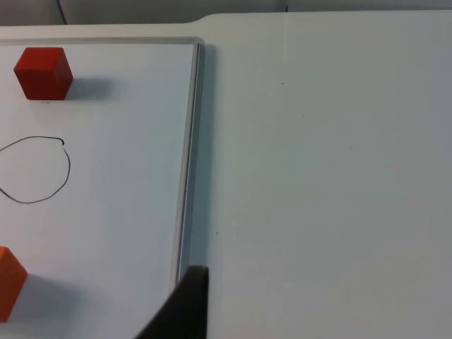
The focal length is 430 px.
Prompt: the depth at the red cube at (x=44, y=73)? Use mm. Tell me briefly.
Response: From the viewpoint of this photo, the red cube at (x=44, y=73) is 542 millimeters away.

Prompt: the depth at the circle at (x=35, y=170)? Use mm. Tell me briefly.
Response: From the viewpoint of this photo, the circle at (x=35, y=170) is 498 millimeters away.

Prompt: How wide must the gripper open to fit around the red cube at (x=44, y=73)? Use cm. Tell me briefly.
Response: The red cube at (x=44, y=73) is roughly 7.1 centimeters across.

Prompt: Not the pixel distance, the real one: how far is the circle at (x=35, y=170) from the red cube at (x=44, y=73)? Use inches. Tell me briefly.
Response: The circle at (x=35, y=170) and the red cube at (x=44, y=73) sit about 5.2 inches from each other.

